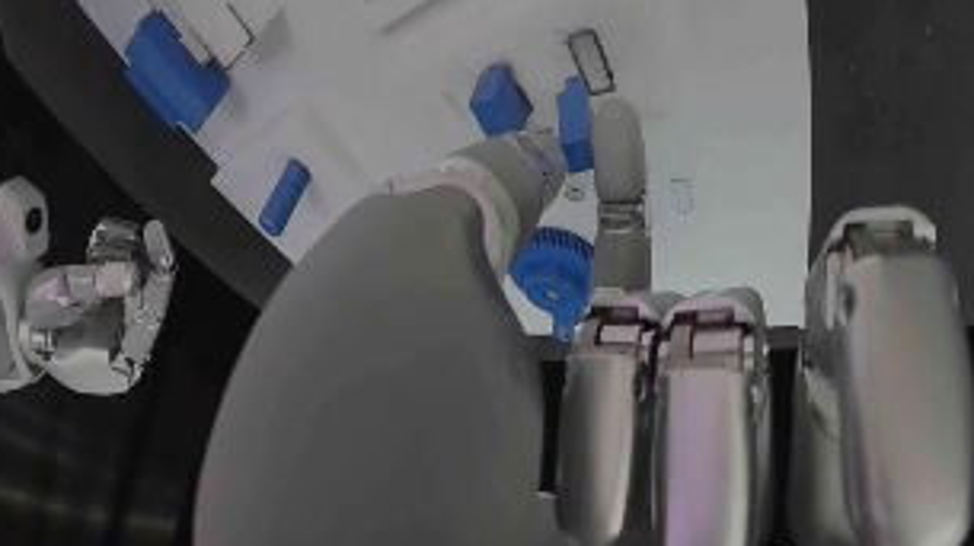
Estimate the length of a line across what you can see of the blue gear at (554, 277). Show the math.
Real size ≈ 4.3 cm
Edge pixels: (540, 307), (576, 235)
Size in pixels = √((576 - 540)² + (307 - 235)²) = 80 px
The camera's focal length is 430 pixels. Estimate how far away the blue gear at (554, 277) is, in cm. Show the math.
Depth = focal length · real size / size in pixels = 430 · 4.3 / 80 = 23.1 cm
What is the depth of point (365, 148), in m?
0.222
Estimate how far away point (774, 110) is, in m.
0.148
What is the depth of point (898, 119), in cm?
13.7
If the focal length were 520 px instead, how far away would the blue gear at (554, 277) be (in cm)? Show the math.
Depth = focal length · real size / size in pixels = 520 · 4.3 / 80 = 27.9 cm
